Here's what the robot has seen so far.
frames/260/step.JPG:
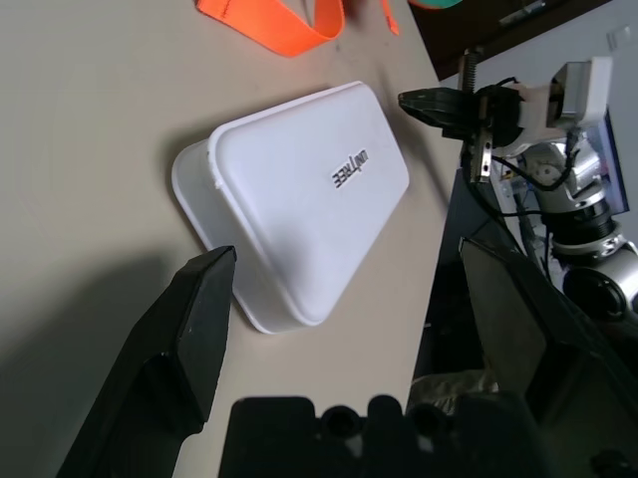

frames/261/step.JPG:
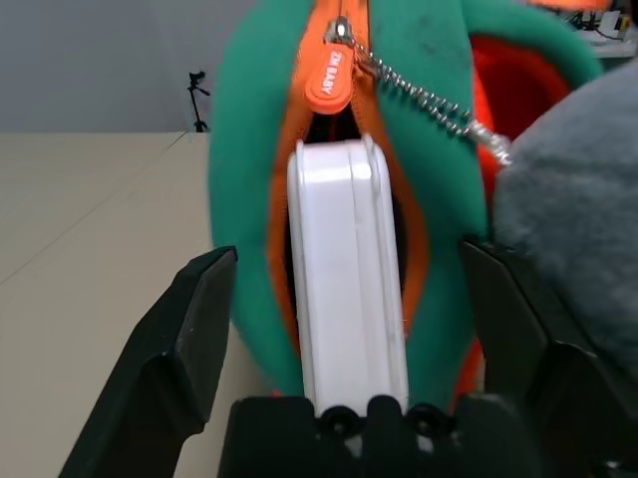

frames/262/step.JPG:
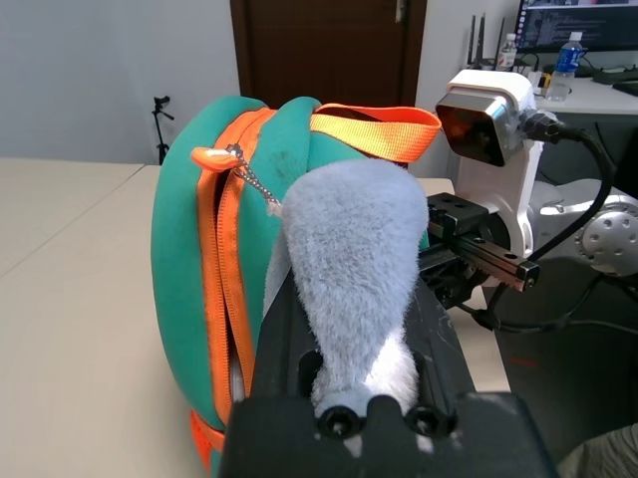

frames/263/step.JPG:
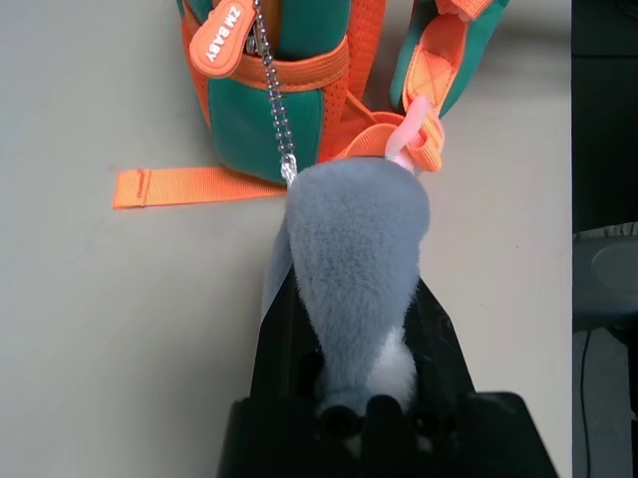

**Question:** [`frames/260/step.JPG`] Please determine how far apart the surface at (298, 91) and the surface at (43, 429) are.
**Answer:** 21.2 centimetres.

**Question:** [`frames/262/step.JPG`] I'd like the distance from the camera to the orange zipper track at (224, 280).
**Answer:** 18.2 centimetres.

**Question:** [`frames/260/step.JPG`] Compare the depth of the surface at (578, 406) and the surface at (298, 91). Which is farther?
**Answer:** The surface at (298, 91).

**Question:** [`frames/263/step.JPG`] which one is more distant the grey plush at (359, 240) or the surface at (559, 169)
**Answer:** The surface at (559, 169).

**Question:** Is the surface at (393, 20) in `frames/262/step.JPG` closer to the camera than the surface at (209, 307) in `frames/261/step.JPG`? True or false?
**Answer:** False.

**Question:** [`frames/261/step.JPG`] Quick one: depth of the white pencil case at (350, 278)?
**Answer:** 11.1 centimetres.

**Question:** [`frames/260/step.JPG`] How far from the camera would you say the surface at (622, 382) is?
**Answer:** 6.6 centimetres.

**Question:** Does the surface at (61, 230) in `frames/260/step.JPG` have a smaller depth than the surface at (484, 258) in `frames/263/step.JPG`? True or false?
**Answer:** True.

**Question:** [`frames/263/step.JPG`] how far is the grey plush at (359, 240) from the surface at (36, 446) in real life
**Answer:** 18.3 centimetres.

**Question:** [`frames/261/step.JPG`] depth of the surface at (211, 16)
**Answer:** 244.6 centimetres.

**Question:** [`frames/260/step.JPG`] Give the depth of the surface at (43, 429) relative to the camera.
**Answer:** 9.6 centimetres.

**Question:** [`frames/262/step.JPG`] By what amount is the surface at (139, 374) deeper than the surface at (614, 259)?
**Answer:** 8.0 centimetres.

